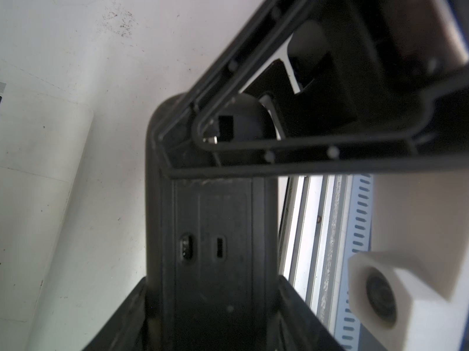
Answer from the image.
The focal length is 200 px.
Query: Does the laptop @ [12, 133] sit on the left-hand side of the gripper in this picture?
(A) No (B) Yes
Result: B
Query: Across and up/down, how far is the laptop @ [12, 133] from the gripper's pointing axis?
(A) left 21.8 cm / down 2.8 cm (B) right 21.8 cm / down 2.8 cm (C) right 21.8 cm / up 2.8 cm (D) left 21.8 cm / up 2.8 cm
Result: D
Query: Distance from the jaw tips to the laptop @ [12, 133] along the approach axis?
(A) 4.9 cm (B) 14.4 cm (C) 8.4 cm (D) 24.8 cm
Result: B
